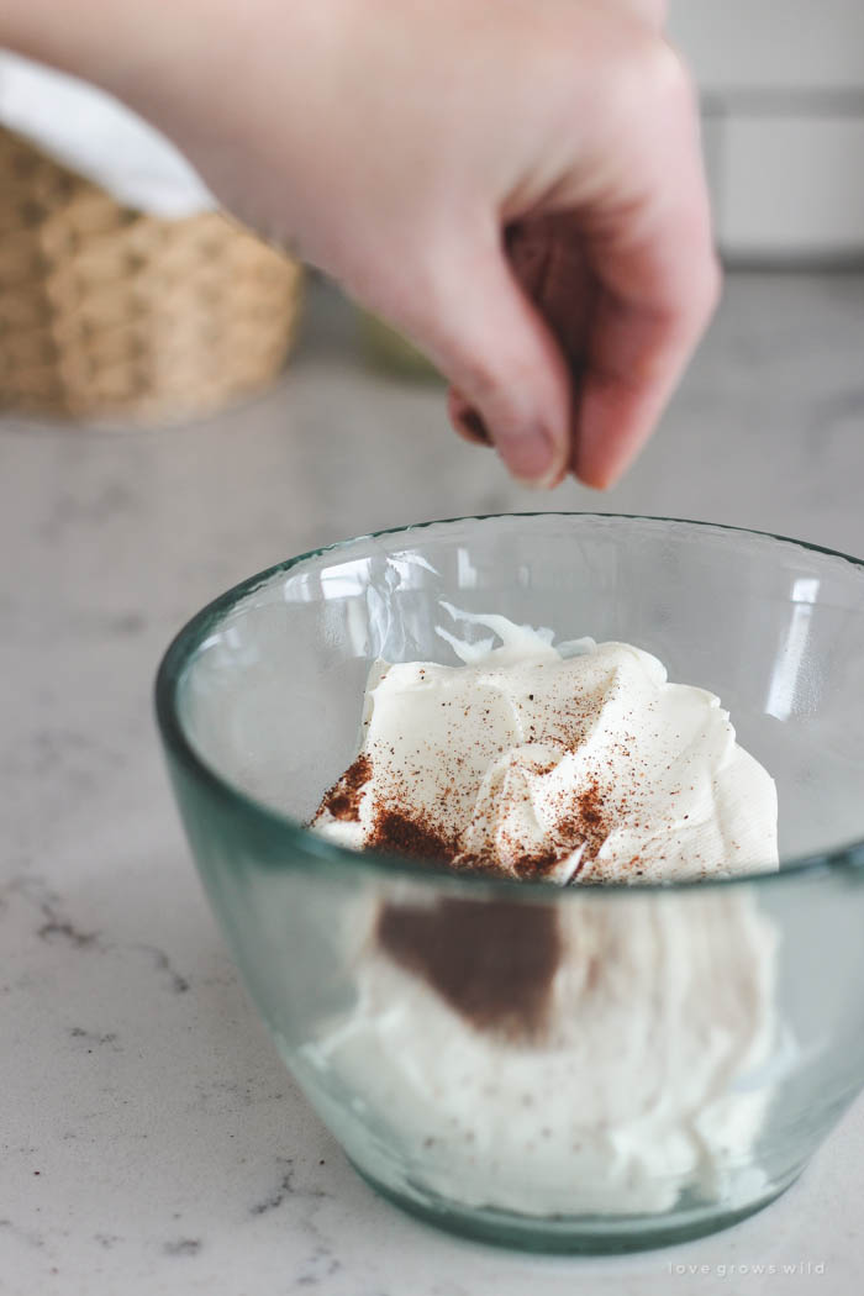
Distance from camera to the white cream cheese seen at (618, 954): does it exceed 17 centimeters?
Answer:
yes
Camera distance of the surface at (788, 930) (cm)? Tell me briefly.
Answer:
Maybe 40.1 centimeters.
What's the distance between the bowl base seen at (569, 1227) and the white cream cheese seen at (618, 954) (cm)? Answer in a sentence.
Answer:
They're about 7.4 centimeters apart.
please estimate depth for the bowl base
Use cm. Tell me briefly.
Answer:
Roughly 44.1 centimeters from the viewpoint.
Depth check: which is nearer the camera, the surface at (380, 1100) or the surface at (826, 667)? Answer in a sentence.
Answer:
The surface at (380, 1100) is closest.
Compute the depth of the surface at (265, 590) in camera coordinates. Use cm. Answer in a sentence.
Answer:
The camera is 50.5 centimeters from the surface at (265, 590).
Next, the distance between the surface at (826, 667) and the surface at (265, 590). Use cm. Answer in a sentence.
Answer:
My estimate is 12.9 centimeters.
